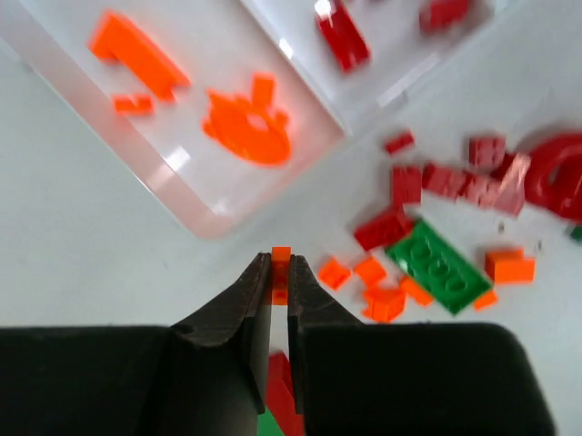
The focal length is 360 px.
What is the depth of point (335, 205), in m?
0.225
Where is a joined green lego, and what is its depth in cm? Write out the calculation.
Location: (423, 254)
Edge pixels: (422, 286), (455, 250)
Span in the image = sqrt((455 - 422)**2 + (286 - 250)**2) = 49 px
Physical span ~ 3.0 cm
Distance = focal length * physical span / span in the image = 360 * 3.0 / 49 = 22.0 cm
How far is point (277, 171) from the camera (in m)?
0.219
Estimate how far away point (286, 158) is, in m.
0.203
